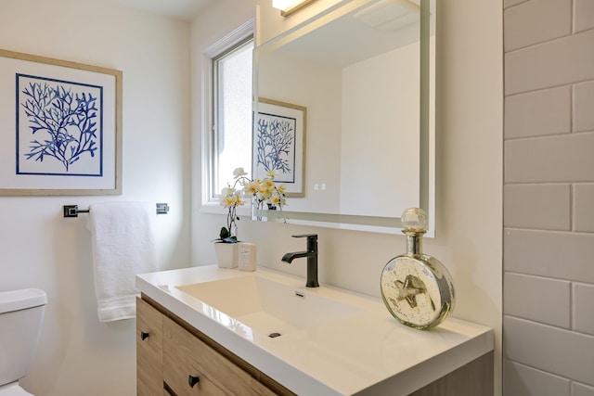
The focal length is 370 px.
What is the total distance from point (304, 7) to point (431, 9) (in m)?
0.60

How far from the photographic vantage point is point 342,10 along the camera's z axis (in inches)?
49.4

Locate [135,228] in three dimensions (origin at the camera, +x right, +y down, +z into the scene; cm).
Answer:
(-87, 16, 201)

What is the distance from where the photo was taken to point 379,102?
1.15 meters

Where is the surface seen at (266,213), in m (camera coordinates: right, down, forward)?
(-0.13, 0.07, 1.60)

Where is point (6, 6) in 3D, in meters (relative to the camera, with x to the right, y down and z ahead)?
(-1.36, -0.89, 1.75)

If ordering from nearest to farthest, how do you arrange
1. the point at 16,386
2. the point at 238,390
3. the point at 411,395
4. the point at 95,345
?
1. the point at 411,395
2. the point at 238,390
3. the point at 16,386
4. the point at 95,345

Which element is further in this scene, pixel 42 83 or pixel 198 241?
pixel 198 241

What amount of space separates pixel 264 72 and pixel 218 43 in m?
0.56

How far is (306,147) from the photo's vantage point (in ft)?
4.64

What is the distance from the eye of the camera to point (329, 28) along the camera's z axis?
1306 mm

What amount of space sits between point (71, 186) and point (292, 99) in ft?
4.15

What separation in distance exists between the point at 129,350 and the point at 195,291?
1058 mm

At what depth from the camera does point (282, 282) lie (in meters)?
1.38

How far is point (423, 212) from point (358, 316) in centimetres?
32

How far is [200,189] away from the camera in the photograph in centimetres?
220

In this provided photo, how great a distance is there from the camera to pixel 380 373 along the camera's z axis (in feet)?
2.19

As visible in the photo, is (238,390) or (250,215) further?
(250,215)

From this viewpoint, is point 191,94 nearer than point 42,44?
No

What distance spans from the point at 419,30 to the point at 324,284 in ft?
2.84

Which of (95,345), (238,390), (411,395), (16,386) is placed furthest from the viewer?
(95,345)

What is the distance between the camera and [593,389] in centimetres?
75

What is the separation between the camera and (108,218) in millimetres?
1925
